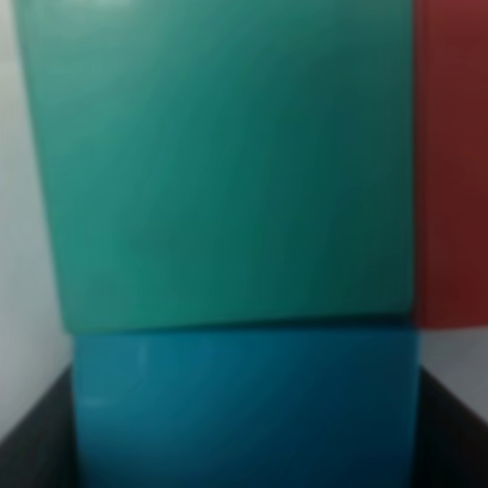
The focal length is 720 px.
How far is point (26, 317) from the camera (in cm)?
12.0
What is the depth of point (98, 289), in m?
0.088
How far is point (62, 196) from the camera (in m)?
0.084
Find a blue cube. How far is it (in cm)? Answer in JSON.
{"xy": [246, 405], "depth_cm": 9.3}
